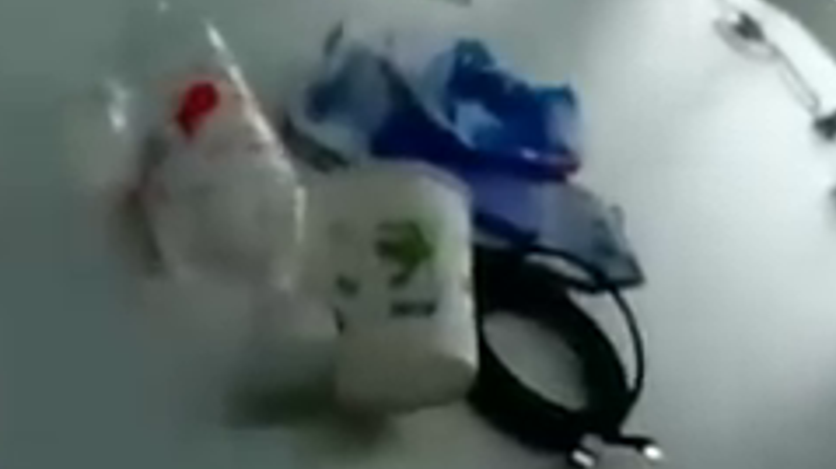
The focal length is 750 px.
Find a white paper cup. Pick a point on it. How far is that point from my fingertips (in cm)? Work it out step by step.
Where the fingertips would meet: pixel (399, 468), depth ≈ 12.4 cm
White paper cup: pixel (390, 218), depth ≈ 27.8 cm
Forward = object depth - fingertip depth = 27.8 - 12.4 = 15.4 cm
Right of the fingertips ≈ -0.6 cm
Down from the fingertips ≈ -3.7 cm
Distance = √(forward² + right² + down²) = √(15.4² + (-0.6)² + (-3.7)²) = 15.8 cm
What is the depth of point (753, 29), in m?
1.307
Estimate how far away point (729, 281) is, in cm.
52.3
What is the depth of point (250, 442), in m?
0.247
